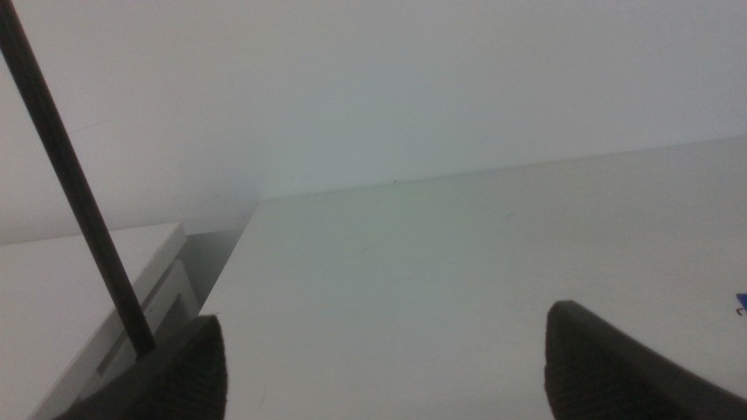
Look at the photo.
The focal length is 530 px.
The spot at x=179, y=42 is twenty centimetres above the table.
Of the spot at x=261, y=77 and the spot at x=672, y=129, the spot at x=672, y=129 is lower.
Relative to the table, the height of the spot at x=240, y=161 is six centimetres.
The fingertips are seventeen centimetres off the table.
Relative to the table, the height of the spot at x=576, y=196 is zero centimetres.
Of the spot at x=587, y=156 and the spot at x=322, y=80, the spot at x=587, y=156 is lower.
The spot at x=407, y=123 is seven centimetres above the table.
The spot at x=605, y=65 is ten centimetres above the table.
